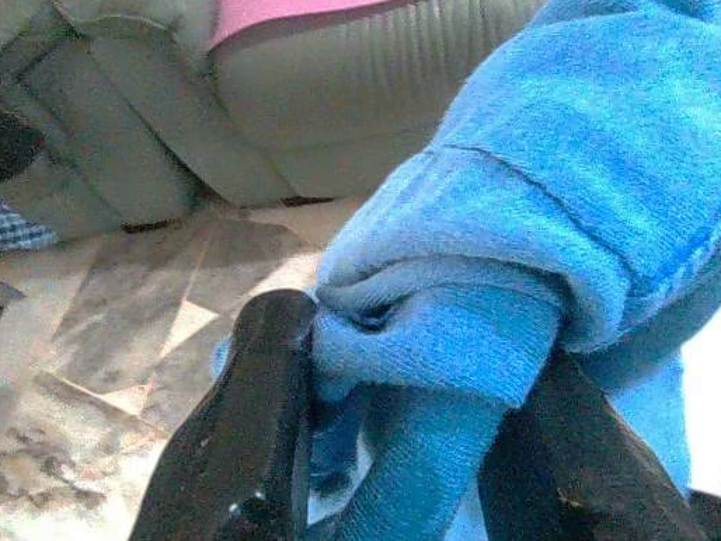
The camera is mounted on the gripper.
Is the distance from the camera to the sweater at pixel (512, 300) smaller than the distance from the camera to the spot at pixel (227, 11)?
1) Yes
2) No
1)
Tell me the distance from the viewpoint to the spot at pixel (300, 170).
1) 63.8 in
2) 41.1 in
2)
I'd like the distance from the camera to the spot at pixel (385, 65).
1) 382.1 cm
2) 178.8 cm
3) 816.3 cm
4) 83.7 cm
4)
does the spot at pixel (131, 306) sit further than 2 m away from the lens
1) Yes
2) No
2)
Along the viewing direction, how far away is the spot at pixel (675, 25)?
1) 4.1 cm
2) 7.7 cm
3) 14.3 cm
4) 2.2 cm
2)
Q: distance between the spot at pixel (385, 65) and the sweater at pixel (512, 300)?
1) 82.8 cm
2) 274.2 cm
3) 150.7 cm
1)
